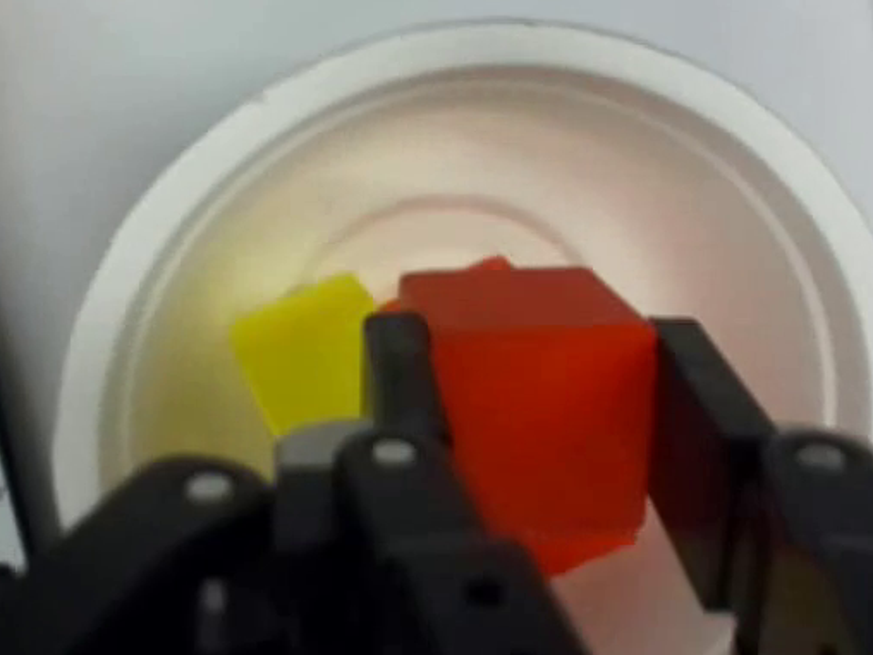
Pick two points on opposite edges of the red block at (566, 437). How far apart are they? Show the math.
Real span ≈ 4.1 cm
Edges: (511, 268), (604, 550)
Span in pixels = √((604 - 511)² + (550 - 268)²) = 297 px
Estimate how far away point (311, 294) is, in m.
0.254
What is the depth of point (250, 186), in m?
0.237
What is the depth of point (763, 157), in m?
0.216
